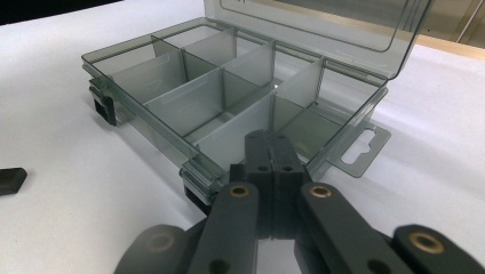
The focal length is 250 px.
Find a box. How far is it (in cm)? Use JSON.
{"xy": [281, 65], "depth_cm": 22.1}
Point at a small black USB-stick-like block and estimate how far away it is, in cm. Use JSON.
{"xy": [13, 175], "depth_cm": 15.3}
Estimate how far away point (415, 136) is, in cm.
18.5
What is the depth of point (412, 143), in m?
0.179
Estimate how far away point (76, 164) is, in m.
0.168
